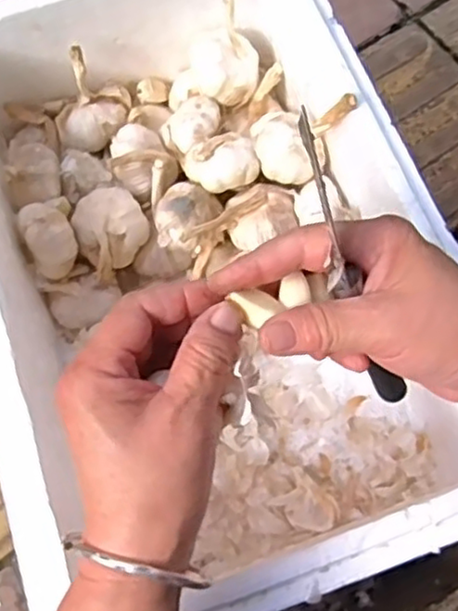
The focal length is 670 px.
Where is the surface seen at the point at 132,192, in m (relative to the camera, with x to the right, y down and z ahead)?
(-0.077, -0.090, 0.530)

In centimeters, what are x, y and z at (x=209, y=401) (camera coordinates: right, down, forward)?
(-0.8, 3.9, 27.3)

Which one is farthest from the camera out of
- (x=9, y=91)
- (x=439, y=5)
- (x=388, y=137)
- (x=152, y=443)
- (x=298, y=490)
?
(x=439, y=5)

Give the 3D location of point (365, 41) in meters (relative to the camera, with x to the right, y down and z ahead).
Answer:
(0.202, -0.390, 0.976)

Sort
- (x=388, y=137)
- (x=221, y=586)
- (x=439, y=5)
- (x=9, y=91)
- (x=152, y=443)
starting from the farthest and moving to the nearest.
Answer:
1. (x=439, y=5)
2. (x=9, y=91)
3. (x=388, y=137)
4. (x=221, y=586)
5. (x=152, y=443)

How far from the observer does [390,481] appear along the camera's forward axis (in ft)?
1.599

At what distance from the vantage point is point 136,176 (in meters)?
0.522

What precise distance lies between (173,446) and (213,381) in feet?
0.106

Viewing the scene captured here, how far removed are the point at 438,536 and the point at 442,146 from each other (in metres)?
0.670

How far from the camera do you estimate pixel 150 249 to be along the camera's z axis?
0.531 metres

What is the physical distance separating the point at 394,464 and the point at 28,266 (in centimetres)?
30.9

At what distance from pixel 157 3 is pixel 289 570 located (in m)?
0.403

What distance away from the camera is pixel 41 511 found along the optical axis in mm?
363

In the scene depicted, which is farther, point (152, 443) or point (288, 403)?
point (288, 403)

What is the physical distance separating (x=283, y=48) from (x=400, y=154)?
17.4cm

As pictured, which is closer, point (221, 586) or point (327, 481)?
point (221, 586)

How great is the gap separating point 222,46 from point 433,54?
568mm

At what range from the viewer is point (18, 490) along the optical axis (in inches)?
14.36

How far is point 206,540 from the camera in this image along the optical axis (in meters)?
0.489

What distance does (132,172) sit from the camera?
20.41 inches

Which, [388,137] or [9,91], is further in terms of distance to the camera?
[9,91]

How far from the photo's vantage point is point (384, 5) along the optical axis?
1.001 metres

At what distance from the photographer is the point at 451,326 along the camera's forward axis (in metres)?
0.271
